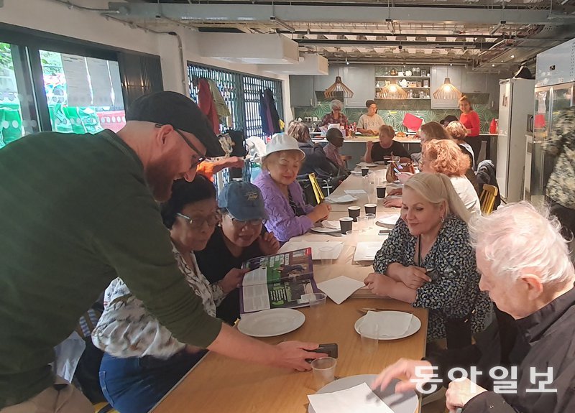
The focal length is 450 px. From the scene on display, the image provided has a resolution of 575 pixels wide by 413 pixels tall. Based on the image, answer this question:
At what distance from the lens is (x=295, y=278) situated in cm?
201

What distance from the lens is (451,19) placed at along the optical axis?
4.45 meters

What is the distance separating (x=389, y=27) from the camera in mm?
5820

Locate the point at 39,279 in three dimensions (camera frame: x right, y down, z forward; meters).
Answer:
(-0.56, 0.17, 1.00)

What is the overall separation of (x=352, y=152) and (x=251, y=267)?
8.19 metres

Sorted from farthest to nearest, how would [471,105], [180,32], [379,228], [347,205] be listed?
[471,105] > [180,32] > [347,205] > [379,228]

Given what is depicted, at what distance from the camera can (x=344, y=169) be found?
7.04m

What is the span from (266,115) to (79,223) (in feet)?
26.7

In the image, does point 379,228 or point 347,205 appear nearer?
point 379,228

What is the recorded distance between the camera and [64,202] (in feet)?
3.27

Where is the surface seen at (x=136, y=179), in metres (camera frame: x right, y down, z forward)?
(-0.36, -0.06, 1.08)

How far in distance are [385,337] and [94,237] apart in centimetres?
102

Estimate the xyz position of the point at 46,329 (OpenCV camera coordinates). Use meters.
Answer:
(-0.57, 0.29, 1.06)

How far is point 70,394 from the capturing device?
126 cm

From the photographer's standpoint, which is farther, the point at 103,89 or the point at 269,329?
the point at 103,89

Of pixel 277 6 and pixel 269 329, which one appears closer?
pixel 269 329

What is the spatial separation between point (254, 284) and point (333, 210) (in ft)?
5.82

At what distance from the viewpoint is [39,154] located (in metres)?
1.04

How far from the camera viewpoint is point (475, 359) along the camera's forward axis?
5.31ft

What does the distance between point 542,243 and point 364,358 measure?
0.64 meters

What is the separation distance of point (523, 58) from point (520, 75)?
27 cm

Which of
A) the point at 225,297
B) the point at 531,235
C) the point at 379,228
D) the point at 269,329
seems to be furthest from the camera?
the point at 379,228

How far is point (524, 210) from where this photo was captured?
1.31m
